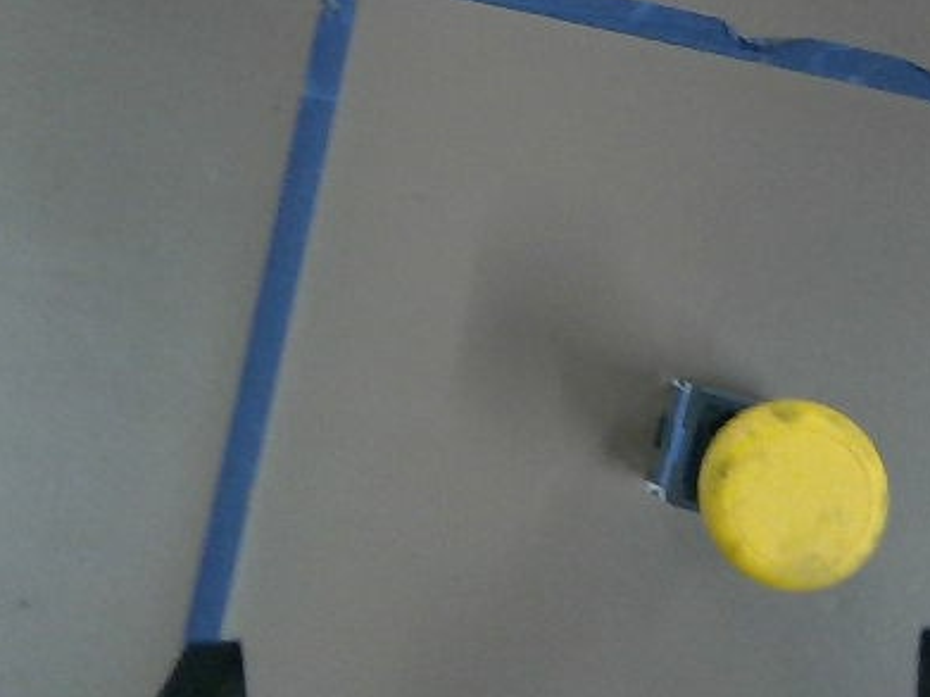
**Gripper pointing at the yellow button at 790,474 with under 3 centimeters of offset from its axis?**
No.

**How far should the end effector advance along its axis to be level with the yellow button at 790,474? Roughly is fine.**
6 centimeters more.

